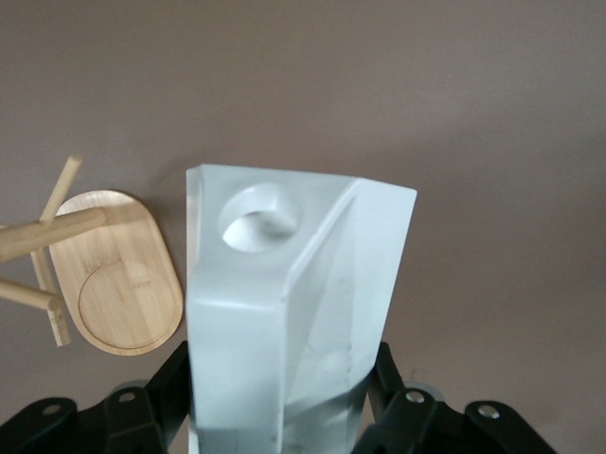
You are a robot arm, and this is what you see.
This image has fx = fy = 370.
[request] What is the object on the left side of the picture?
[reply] It is a light wooden stand with pegs and a rounded base.
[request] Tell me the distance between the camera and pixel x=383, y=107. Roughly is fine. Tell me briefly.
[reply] 0.49m from the camera.
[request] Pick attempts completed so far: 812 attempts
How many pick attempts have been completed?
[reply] 812 pick attempts have been completed so far.
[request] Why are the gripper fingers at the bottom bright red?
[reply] They aren't red; they're black.
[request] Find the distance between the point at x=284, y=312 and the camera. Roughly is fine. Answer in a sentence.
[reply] It's roughly 0.09m from the lens.
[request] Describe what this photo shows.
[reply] A white, angular object with a round hollow sits between black gripper fingers, with a wooden pegged stand to the left on a plain brownish surface.
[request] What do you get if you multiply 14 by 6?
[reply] 84
